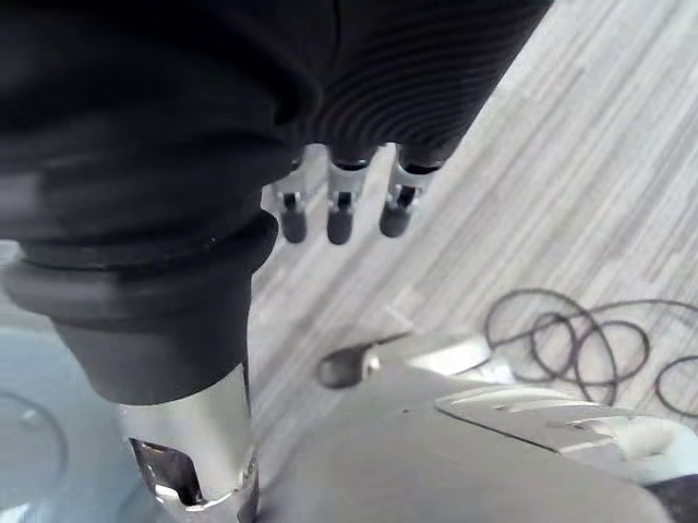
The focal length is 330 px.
<question>Can you tell how far the spot at pixel (249,427) is from the camera? Report lengths in metres. Roughly is fine.</question>
<answer>Close to 0.09 m.</answer>
<question>Along the viewing direction, how far away is the spot at pixel (181,403)? Report lengths in metres. Roughly is fine.</question>
<answer>It's about 0.07 m away.</answer>
<question>Which of the two, the spot at pixel (682,283) or the spot at pixel (212,467), is further from the camera?</question>
<answer>That would be the spot at pixel (682,283).</answer>
<question>How far away from the viewer does the spot at pixel (472,111) sit? Report lengths in metres. Roughly is fine.</question>
<answer>Its depth is about 0.07 m.</answer>
<question>What's the distance between the spot at pixel (212,467) and the spot at pixel (682,283)? Report lengths in metres. Roughly is fine.</question>
<answer>About 0.86 m.</answer>
<question>I want to know how far the spot at pixel (181,403) is from the spot at pixel (375,427). Report lengths in metres. Roughly is fine.</question>
<answer>approx 0.08 m</answer>
<question>ok so the spot at pixel (375,427) and the spot at pixel (528,311), which one is further away from the camera in this shot</question>
<answer>My answer is the spot at pixel (528,311).</answer>
